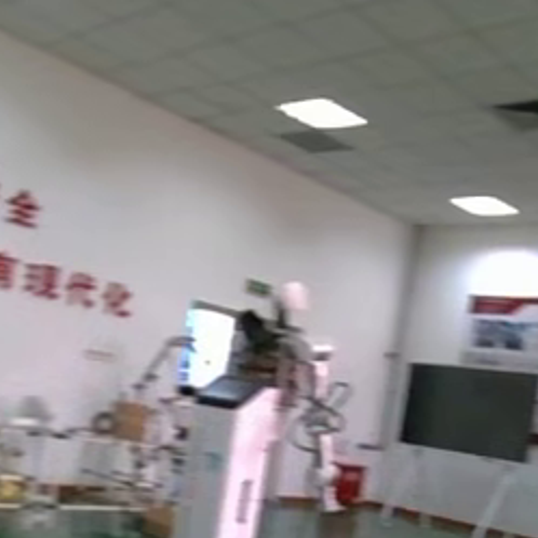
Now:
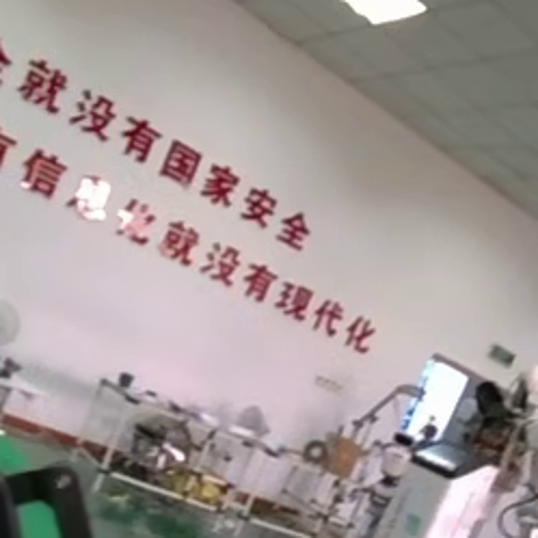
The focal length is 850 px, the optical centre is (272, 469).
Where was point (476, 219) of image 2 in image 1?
[200, 162]
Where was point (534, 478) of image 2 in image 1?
[312, 389]
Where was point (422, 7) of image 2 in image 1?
out of view
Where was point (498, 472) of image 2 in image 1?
[277, 392]
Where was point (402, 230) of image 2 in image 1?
[132, 187]
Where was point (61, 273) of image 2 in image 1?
out of view
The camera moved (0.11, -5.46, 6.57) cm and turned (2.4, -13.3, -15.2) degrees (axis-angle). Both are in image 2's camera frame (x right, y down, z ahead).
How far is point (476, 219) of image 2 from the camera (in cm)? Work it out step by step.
Match in image 1: (200, 162)
Lens distortion: small
Without the rotation = (200, 162) rotated by (-2.4, 13.3, 15.2) degrees = (475, 214)
Shift in y = 214 - 219 = -5 px, too small to triangulate
Estimated depth ≈ 734.0 cm
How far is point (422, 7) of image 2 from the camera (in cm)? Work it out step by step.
Match in image 1: out of view, so can't triangulate
Estimated depth ≈ 509.4 cm
